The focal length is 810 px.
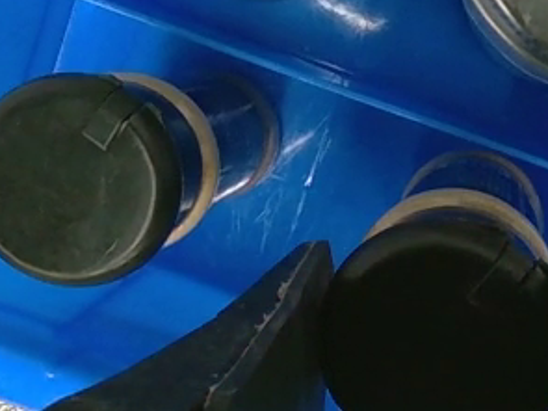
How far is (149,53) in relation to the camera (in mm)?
265

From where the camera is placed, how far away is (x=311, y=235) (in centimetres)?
26.1

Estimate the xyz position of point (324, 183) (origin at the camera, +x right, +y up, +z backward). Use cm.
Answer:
(1.7, 0.7, -25.8)

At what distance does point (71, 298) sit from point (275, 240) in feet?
0.209

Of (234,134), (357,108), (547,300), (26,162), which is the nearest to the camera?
(547,300)

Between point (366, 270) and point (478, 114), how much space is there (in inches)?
5.22

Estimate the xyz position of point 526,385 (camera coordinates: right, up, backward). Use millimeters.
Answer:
(40, -28, -123)

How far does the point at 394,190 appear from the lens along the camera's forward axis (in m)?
0.253

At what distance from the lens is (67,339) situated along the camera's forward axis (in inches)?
8.38

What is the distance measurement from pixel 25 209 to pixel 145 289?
96mm

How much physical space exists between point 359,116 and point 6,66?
0.102 meters

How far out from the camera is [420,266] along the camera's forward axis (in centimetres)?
12.3

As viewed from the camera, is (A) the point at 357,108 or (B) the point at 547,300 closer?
(B) the point at 547,300

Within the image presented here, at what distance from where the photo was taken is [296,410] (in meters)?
0.109

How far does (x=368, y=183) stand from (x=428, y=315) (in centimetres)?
13.2

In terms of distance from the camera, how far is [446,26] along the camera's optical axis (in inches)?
9.47

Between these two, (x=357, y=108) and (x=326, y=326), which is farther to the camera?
(x=357, y=108)

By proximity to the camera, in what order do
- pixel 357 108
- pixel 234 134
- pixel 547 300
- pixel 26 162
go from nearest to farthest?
pixel 547 300 < pixel 26 162 < pixel 234 134 < pixel 357 108

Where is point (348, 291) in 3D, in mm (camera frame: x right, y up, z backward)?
(12, -13, -127)

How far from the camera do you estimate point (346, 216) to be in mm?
258

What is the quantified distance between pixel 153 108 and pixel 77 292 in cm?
9.4

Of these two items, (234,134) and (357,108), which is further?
(357,108)

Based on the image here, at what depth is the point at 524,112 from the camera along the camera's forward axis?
0.781ft
